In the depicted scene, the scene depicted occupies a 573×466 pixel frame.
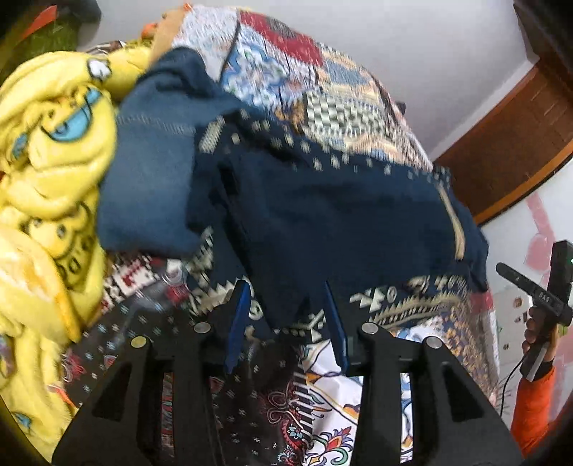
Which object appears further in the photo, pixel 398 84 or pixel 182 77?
pixel 398 84

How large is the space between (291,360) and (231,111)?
25.0 cm

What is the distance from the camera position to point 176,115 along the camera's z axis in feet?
0.69

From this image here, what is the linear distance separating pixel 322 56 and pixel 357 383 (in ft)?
2.18

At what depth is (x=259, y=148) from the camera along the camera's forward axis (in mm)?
212

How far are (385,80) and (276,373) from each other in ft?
5.53

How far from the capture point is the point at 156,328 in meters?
0.14

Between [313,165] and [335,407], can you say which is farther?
[313,165]

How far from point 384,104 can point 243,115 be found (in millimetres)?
472

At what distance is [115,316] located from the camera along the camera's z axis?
0.13 meters

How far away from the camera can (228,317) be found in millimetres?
82

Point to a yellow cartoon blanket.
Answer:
[47,171]

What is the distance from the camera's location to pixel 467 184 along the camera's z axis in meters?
1.49

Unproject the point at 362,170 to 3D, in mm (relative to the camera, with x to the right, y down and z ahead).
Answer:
(86, -68, 228)

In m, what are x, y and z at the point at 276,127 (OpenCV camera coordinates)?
(-0.009, -0.105, 0.203)

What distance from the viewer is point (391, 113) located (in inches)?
20.30

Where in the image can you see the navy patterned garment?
[340,214]

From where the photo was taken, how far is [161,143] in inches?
7.26

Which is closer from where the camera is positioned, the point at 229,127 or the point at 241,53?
the point at 229,127
